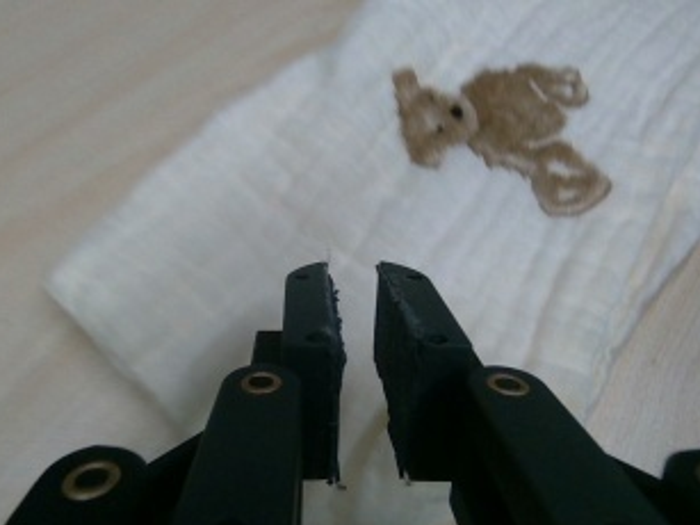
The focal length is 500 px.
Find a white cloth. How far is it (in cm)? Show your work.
Location: (290, 188)
Opposite edges: (332, 48), (607, 362)
Span in pixels = √((607 - 332)² + (362 - 48)²) = 417 px
Physical span ≈ 14.5 cm
Depth = focal length × physical span / span in pixels = 500 × 14.5 / 417 = 17.4 cm
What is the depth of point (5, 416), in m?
0.124
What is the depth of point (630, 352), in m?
0.139
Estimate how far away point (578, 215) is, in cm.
16.0
